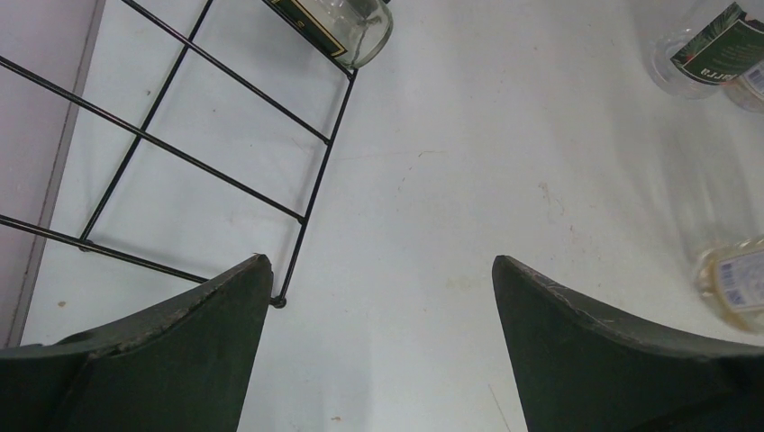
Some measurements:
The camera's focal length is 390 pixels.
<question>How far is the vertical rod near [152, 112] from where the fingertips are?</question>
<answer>0.384 metres.</answer>
